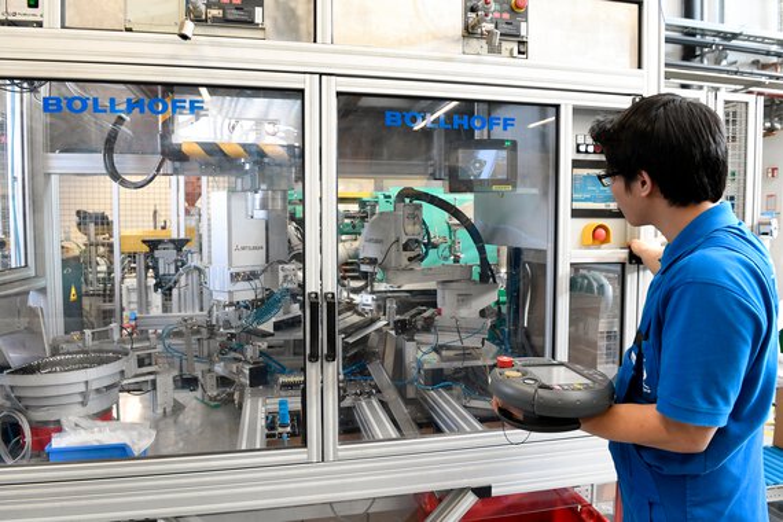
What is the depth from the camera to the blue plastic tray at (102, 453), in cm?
159.8
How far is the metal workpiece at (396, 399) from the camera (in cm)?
222.5
